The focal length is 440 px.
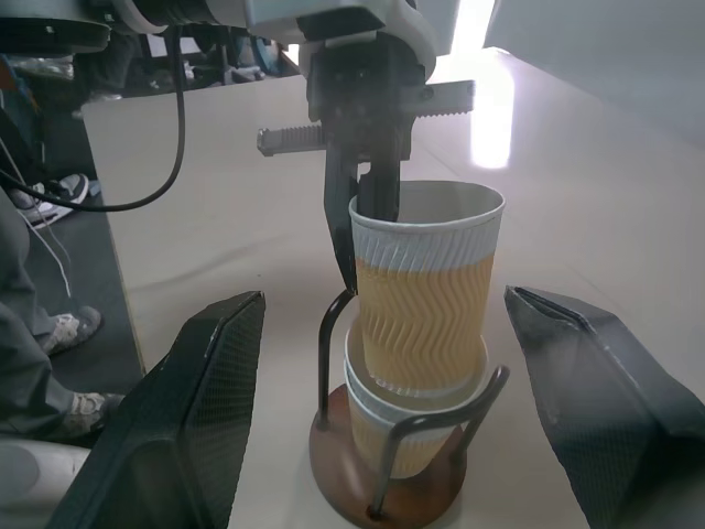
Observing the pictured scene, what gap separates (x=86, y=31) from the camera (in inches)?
8.65

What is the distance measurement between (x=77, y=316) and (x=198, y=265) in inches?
39.82

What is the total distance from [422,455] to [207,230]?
11.91 inches

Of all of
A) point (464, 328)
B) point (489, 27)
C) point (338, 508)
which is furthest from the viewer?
point (489, 27)

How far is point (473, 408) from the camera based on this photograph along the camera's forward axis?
185 millimetres

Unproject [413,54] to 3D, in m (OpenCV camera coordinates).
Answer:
(0.029, -0.090, 0.186)

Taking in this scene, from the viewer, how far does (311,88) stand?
0.620ft

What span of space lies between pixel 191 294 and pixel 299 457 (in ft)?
0.565

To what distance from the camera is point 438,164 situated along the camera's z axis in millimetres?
557

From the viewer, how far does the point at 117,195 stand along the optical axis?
1.520 ft

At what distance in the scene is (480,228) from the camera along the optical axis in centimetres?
16.1

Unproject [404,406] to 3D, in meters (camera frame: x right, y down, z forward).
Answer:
(0.026, 0.064, 0.197)

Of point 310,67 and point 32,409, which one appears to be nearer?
point 310,67

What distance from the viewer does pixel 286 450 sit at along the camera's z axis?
28.5 cm

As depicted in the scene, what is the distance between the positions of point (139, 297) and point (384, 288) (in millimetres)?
278

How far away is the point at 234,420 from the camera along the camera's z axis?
0.077 meters

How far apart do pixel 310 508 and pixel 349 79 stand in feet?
0.790

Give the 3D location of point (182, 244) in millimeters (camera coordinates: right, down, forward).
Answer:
(-158, -20, 418)

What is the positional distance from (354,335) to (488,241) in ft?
0.286

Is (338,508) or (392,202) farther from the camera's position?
(338,508)

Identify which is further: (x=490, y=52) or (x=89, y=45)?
(x=490, y=52)

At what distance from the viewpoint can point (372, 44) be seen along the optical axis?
0.178 m

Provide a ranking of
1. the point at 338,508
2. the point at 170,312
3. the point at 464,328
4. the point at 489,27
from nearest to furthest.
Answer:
the point at 464,328
the point at 338,508
the point at 170,312
the point at 489,27
